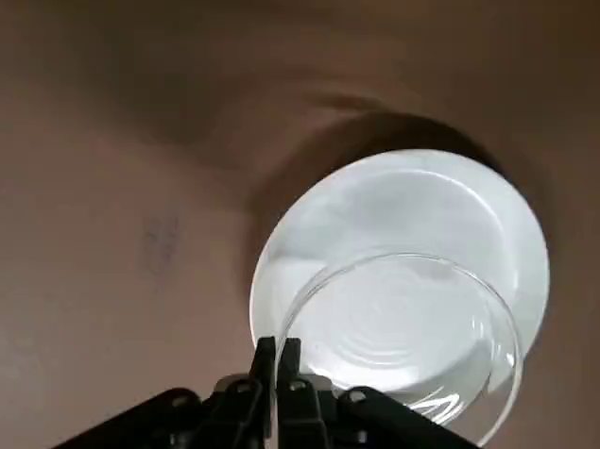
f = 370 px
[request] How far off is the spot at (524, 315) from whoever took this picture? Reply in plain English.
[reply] The spot at (524, 315) lies at roughly 9.3 inches from the camera.
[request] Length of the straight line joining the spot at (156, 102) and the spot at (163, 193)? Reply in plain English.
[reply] In the real scene, the spot at (156, 102) and the spot at (163, 193) are separated by 1.9 inches, point to point.
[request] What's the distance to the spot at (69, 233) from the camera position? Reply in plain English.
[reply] The camera is separated from the spot at (69, 233) by 8.1 inches.
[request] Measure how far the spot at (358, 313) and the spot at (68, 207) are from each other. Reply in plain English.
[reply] The spot at (68, 207) lies at a distance from the spot at (358, 313) of about 7.1 inches.
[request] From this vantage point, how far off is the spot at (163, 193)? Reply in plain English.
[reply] The spot at (163, 193) has a depth from the camera of 8.1 inches.
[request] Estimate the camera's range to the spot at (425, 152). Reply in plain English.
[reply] The spot at (425, 152) has a depth from the camera of 7.9 inches.
